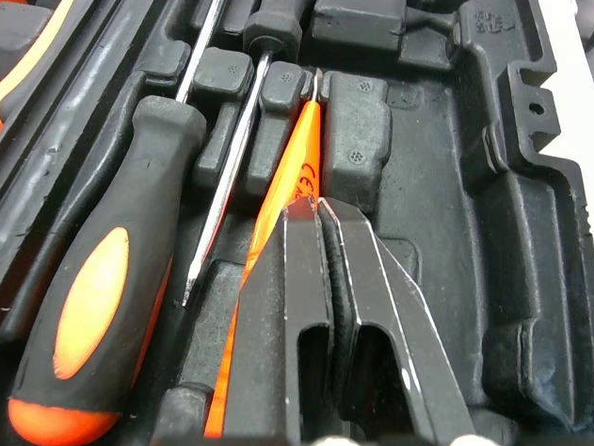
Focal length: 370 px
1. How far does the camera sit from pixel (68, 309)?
That's 81 millimetres.
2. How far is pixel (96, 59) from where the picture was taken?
The depth is 115 millimetres.
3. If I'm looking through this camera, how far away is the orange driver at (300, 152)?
Roughly 110 millimetres from the viewpoint.
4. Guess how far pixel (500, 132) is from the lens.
116 millimetres or so.
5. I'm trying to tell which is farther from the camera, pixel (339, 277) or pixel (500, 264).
Probably pixel (500, 264).
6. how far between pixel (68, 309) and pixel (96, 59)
They're about 78 millimetres apart.
